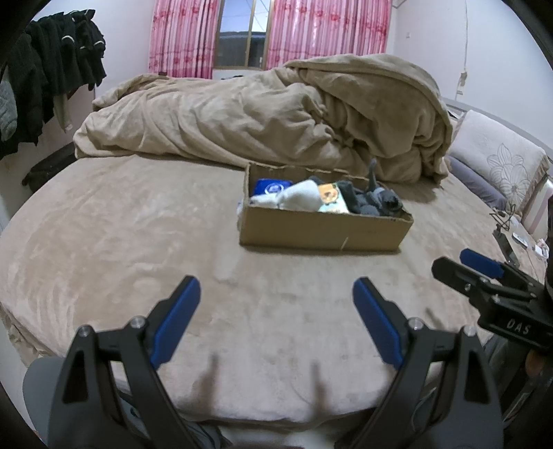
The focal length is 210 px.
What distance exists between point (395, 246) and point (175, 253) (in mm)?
327

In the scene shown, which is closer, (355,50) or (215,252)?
(215,252)

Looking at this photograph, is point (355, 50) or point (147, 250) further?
point (355, 50)

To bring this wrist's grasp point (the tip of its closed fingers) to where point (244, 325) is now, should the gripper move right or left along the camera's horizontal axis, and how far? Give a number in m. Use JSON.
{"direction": "left", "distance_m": 0.030}

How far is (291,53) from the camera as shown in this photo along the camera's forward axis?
1970 millimetres

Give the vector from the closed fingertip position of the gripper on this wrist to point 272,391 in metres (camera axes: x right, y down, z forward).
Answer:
(-0.002, 0.114, 0.016)

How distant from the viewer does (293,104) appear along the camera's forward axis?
410mm

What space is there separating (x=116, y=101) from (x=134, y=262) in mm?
644

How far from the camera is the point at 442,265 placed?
0.426 ft

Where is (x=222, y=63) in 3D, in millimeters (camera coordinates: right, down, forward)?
(-701, -2129, 2155)

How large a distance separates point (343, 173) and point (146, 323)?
0.356m

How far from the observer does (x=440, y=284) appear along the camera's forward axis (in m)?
0.255

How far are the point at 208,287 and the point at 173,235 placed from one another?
0.101 metres

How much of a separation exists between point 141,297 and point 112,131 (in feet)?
1.795

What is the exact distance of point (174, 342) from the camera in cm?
7.6

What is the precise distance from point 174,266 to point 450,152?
163.2 cm

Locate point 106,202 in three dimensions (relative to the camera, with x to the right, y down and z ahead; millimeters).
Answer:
(-317, -40, 305)

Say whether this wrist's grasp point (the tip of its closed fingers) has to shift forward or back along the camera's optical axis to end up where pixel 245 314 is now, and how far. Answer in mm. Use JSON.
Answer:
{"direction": "forward", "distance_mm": 72}

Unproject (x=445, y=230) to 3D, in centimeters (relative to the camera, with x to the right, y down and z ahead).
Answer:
(41.0, 1.5, 39.1)

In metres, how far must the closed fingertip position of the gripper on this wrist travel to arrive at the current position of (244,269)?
0.122

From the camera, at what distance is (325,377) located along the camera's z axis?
0.522 ft

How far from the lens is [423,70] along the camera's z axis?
285 mm

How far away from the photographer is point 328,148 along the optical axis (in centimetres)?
47.0

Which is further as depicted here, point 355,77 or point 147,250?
point 355,77

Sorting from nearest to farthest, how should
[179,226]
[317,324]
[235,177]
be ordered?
[317,324] < [179,226] < [235,177]

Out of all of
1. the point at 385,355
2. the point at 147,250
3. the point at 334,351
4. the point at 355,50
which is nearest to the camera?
the point at 385,355

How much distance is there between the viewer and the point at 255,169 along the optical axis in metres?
0.334
